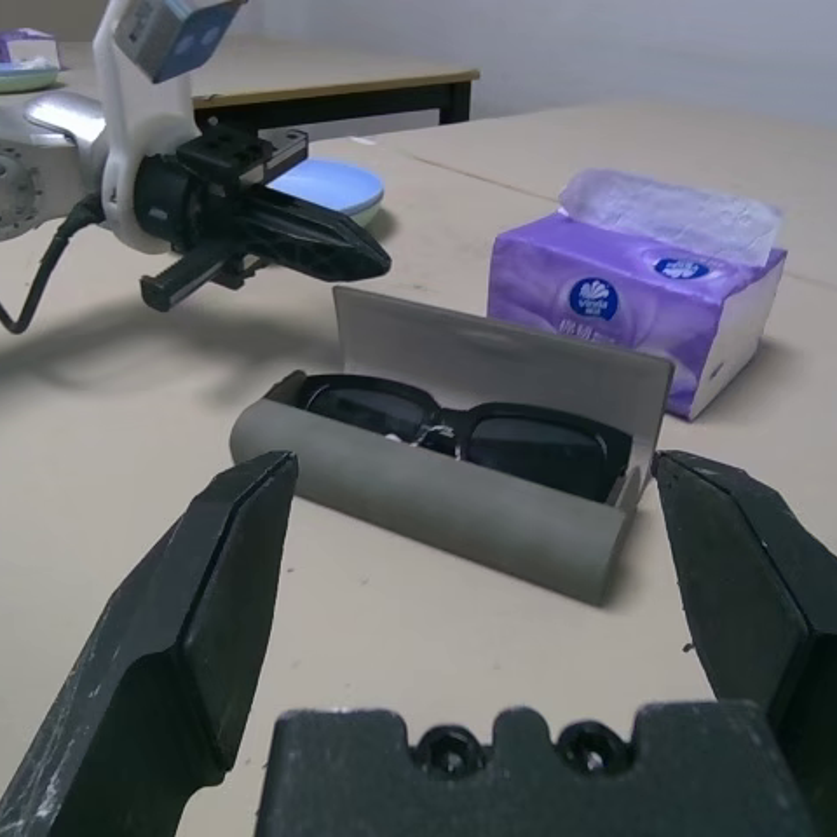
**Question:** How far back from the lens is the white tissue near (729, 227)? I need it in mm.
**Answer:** I'd estimate 324 mm.

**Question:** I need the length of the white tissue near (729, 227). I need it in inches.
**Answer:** Around 4.1 in, longest side.

